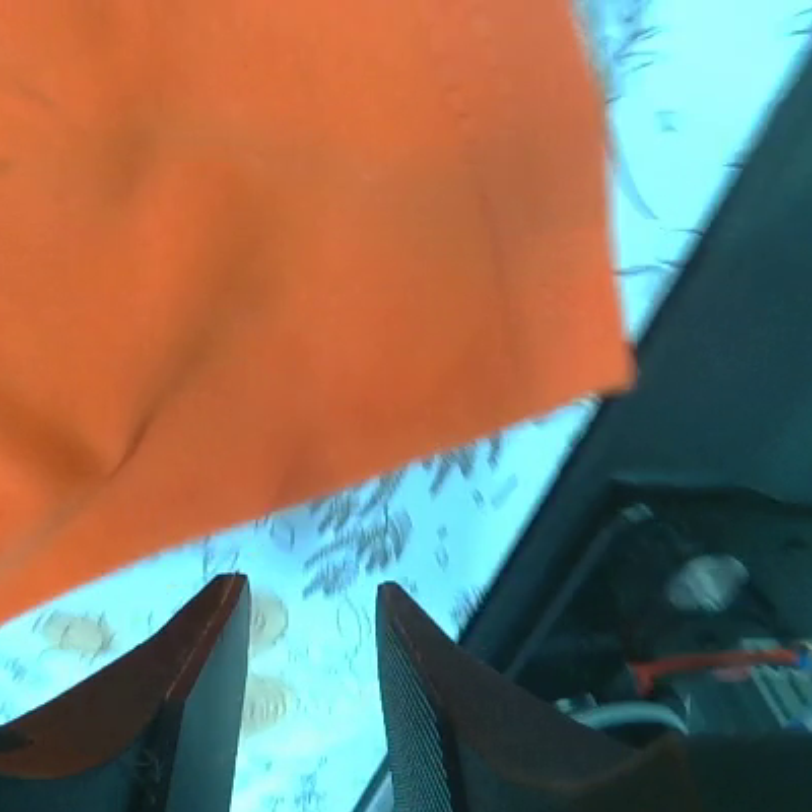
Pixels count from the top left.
How far must the fingertips go to be at the fabric at x=19, y=258? Tell me briefly. 8 centimeters away.
